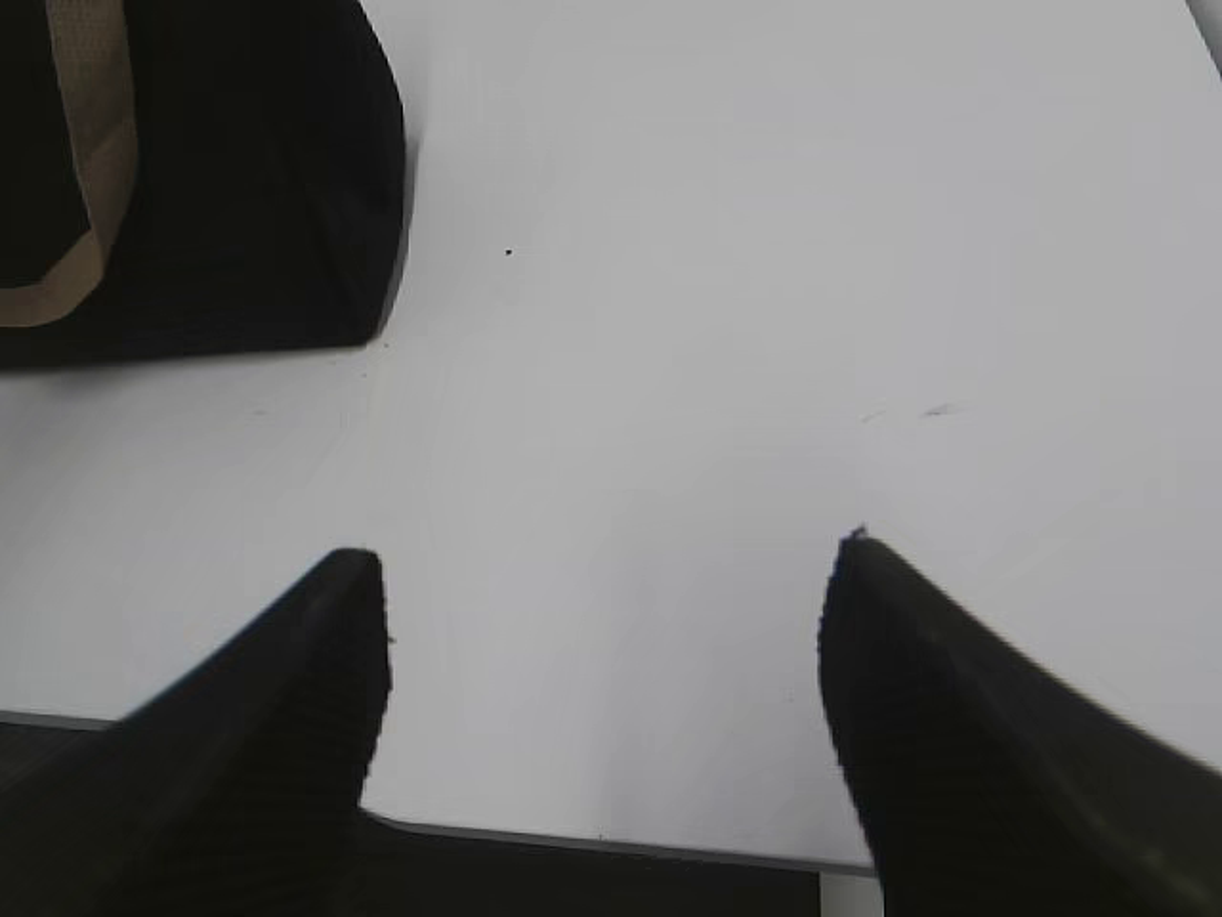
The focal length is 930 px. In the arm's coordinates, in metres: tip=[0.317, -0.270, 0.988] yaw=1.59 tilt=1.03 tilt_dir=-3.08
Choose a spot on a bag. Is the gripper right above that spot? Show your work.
Bag: at (231, 172)
Spot straight below the gripper: (638, 892)
Gap right in the picture ≈ -0.154 m
Gap up in the picture ≈ 0.253 m
Picture right, in the arm's axes = (cos(yaw), sin(yaw)) = (cos(1.59), sin(1.59)) = (-0.019, 1.000)
Picture up, in the arm's axes = (-sin(yaw), cos(yaw)) = (-1.000, -0.019)
Move = gap right × picture right + gap up × picture up = -0.154 × (-0.019, 1.000) + 0.253 × (-1.000, -0.019) = (-0.250, -0.159) m
New position = tip + move = (0.317, -0.270) + (-0.250, -0.159) = (0.067, -0.429) m
Length of the move = √((-0.250)² + (-0.159)²) = 0.296 m
Lined up (within 0.02 m)? 0.296 ≥ 0.02, so no
